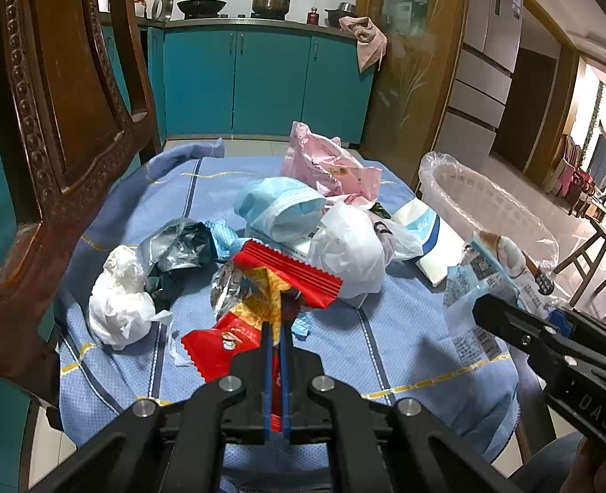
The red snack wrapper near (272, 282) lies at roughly 11.7cm from the camera.
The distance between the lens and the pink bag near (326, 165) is 30.9cm.
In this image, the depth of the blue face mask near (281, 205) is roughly 23.2cm.
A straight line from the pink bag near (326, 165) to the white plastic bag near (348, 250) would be 15.9cm long.
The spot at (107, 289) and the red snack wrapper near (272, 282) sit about 13.6cm from each other.
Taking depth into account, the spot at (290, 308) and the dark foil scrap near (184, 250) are 13.4cm apart.
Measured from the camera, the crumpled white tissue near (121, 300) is 15.7cm away.
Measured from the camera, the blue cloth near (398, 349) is 20.7cm away.
